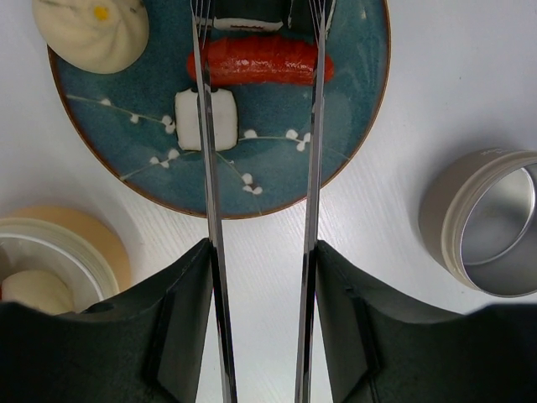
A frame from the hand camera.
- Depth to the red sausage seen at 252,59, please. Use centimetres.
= 20.4
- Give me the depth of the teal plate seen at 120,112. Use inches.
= 8.6
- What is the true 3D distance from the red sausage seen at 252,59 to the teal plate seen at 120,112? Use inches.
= 3.8
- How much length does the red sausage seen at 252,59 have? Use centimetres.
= 6.8
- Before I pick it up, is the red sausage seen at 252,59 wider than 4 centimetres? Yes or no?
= no
